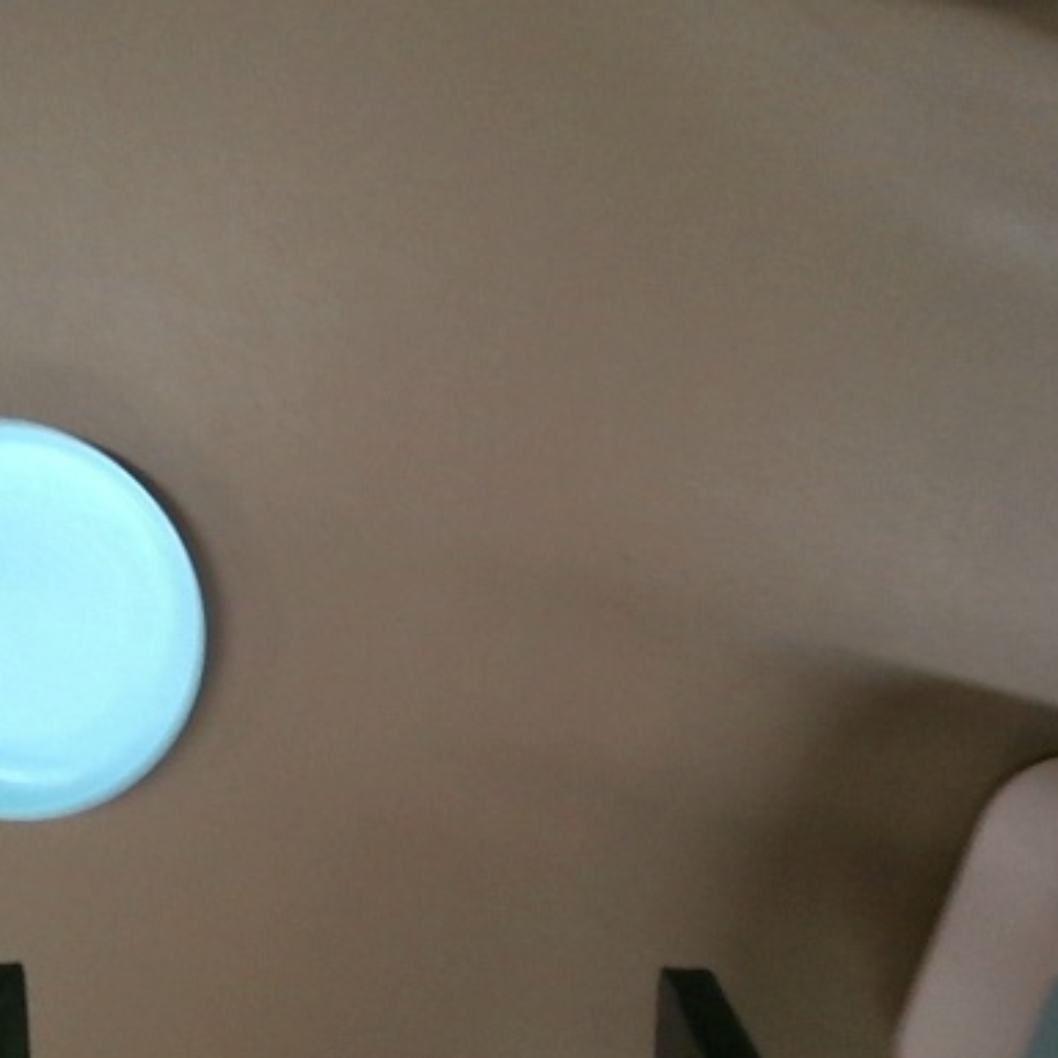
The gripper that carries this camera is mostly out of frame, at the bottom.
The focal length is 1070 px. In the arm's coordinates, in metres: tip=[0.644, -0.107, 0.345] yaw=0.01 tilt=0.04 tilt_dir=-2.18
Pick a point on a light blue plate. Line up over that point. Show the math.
Light blue plate: pixel (4, 599)
Going straight down, the gripper lands at: (402, 668)
Gap right in the image ~ -0.188 m
Gap up in the image ~ 0.038 m
Image right, in the arm's axes = (cos(yaw), sin(yaw)) = (cos(0.01), sin(0.01)) = (1.000, 0.010)
Image up, in the arm's axes = (-sin(yaw), cos(yaw)) = (-0.010, 1.000)
Move = gap right * image right + gap up * image up = -0.188 * (1.000, 0.010) + 0.038 * (-0.010, 1.000) = (-0.188, 0.036) m
Goal = tip + move = (0.644, -0.107) + (-0.188, 0.036) = (0.456, -0.071) m
Distance to move = sqrt((-0.188)**2 + 0.036**2) = 0.191 m
Already lined up (within 0.02 m)? 0.191 >= 0.02, so no
